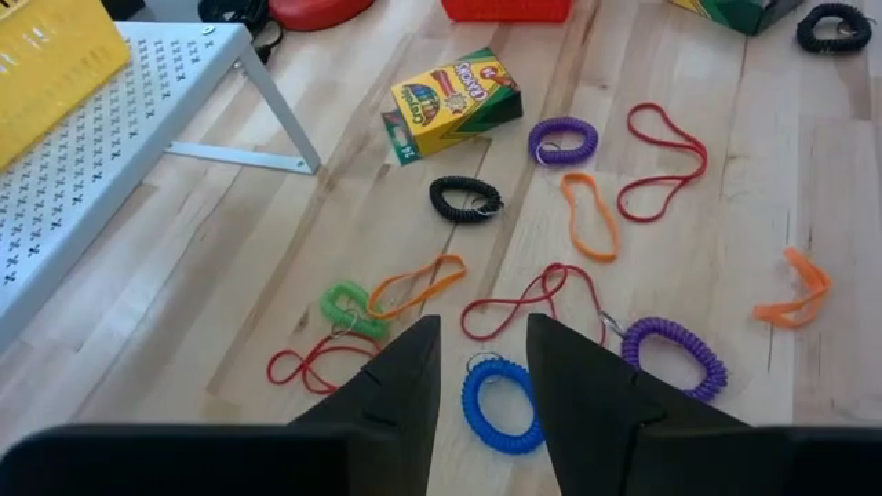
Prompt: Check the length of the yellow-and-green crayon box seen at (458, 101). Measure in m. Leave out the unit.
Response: 0.120

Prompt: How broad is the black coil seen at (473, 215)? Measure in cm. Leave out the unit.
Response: 5.5

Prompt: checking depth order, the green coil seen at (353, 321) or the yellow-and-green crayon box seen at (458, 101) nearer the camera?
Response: green coil

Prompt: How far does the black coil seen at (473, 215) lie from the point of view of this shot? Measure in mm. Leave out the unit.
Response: 337

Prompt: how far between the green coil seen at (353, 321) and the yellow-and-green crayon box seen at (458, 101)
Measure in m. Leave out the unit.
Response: 0.200

